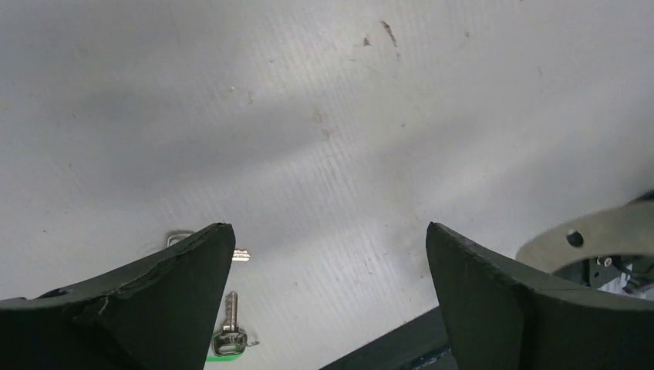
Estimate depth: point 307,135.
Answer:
Depth: 21.5 centimeters.
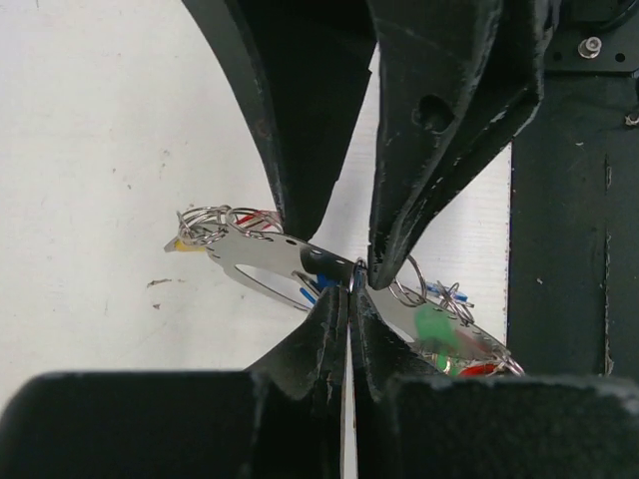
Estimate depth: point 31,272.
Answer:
Depth: 31.9 centimeters.
